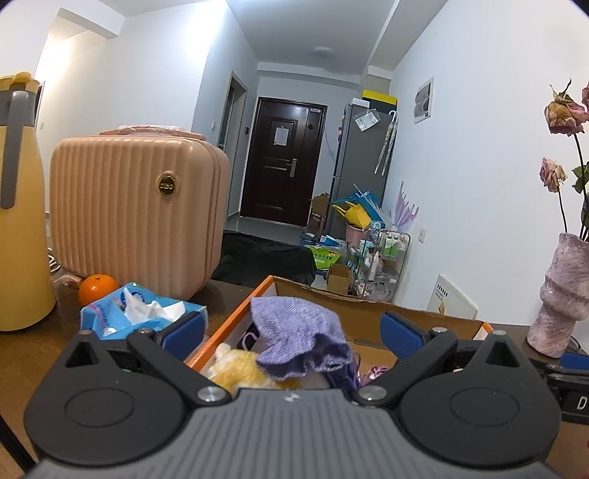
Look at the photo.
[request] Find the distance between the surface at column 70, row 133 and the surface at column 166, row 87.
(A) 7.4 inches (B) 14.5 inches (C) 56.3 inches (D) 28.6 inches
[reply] C
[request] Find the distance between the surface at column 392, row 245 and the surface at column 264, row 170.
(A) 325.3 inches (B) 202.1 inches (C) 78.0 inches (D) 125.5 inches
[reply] D
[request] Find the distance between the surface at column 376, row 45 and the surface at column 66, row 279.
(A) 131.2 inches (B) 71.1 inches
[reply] A
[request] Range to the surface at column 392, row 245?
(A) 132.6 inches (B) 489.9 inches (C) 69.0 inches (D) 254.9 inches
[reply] C
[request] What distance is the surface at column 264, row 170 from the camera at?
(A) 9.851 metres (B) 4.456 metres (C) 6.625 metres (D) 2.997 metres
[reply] B
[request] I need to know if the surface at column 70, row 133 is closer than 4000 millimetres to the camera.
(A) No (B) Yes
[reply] B
